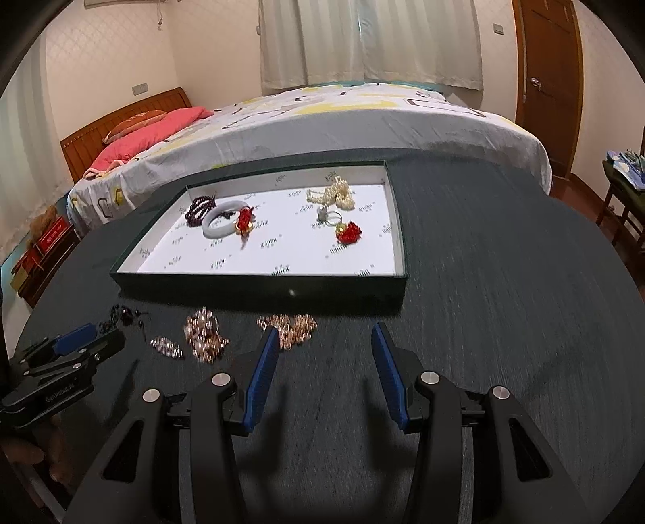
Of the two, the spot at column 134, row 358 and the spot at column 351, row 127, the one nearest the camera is the spot at column 134, row 358.
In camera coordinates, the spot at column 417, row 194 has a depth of 30.8 centimeters.
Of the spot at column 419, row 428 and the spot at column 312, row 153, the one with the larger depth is the spot at column 312, row 153.
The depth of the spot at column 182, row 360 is 17.0 centimeters.
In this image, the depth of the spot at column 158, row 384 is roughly 15.4 centimeters.
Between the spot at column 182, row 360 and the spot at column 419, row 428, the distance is 18.5 centimeters.
